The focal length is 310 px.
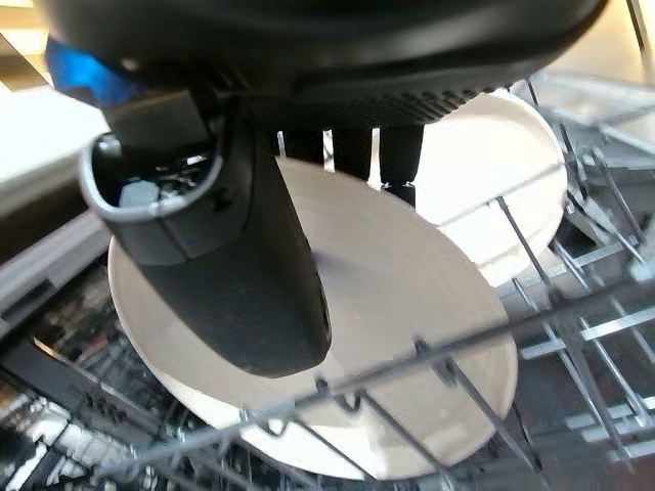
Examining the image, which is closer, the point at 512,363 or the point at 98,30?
the point at 98,30

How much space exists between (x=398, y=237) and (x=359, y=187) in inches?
0.84

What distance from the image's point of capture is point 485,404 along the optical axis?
0.117 m

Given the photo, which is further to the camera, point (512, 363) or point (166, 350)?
point (166, 350)

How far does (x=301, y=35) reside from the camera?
1.70 inches

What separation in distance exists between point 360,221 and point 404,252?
18mm

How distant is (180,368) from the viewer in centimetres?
18.1

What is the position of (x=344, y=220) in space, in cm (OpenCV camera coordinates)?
(0.6, -1.2, 10.1)

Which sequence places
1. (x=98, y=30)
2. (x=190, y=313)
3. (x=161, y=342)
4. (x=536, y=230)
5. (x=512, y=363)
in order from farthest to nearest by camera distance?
1. (x=536, y=230)
2. (x=161, y=342)
3. (x=512, y=363)
4. (x=190, y=313)
5. (x=98, y=30)

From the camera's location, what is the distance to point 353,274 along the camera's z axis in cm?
12.0

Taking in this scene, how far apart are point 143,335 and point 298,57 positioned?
0.172m

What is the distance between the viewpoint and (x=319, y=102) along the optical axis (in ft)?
0.203

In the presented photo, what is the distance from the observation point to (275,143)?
3.99 inches

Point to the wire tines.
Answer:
(532, 318)

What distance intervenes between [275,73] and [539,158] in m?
0.265

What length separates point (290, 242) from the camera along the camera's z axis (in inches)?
2.64

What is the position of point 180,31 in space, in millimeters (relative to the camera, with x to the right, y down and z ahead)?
(-19, -29, 40)

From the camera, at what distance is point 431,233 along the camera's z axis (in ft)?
0.313
